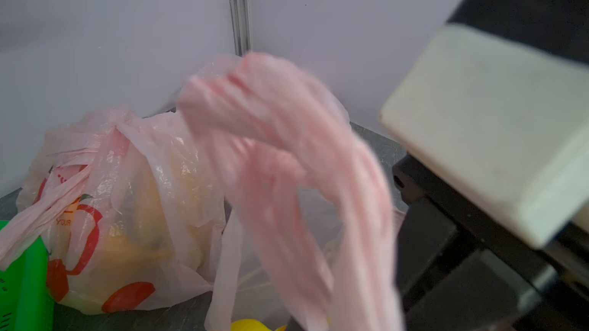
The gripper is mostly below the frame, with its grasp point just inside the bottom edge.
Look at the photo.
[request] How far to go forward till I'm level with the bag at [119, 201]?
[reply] 177mm more.
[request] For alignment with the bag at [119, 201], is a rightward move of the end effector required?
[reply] No.
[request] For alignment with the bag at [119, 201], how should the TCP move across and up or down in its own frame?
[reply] It's 230mm to the left and 61mm down.
